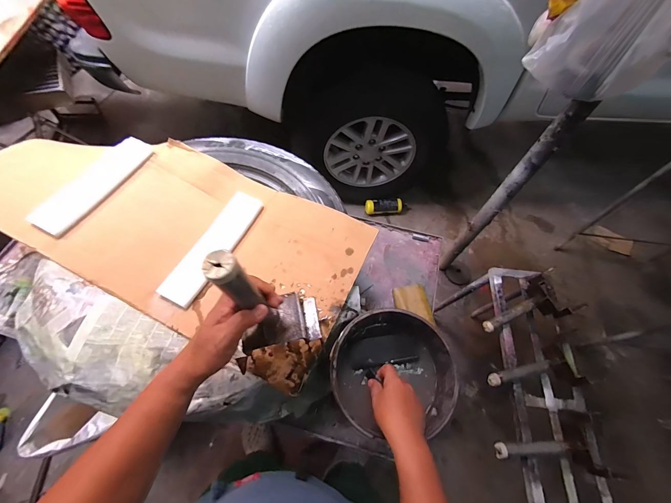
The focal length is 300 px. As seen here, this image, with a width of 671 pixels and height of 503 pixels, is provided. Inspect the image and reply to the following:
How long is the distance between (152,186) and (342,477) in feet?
3.45

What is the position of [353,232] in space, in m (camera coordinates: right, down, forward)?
(0.041, -0.042, 0.676)

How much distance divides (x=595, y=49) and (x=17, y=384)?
222.9cm

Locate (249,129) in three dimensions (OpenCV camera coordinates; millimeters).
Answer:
(-468, -659, 1621)

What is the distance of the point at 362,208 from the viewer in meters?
1.84

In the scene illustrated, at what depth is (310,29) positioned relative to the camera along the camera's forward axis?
0.99 metres

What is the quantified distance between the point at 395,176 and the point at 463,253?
23.06 inches

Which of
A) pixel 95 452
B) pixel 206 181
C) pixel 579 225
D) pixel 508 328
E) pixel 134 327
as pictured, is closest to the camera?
pixel 95 452

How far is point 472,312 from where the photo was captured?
154.8 cm

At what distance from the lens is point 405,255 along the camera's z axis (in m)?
0.92

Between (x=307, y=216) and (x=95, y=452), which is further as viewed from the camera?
(x=307, y=216)

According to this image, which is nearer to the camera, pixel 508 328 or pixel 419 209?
pixel 508 328

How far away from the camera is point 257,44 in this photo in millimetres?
1031

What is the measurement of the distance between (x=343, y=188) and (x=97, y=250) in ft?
4.26

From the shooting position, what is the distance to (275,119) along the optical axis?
1313 mm

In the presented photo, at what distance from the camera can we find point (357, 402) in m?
0.59

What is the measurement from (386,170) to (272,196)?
1067 mm

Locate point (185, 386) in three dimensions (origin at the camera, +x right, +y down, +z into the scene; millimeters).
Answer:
(-174, 157, 346)

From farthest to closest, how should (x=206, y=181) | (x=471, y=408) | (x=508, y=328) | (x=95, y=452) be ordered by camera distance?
(x=471, y=408) → (x=508, y=328) → (x=206, y=181) → (x=95, y=452)

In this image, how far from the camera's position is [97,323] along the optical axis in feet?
1.86

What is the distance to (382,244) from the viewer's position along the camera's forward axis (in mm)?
943

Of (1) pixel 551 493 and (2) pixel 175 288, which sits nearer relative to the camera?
(2) pixel 175 288

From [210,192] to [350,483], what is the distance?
3.249 ft
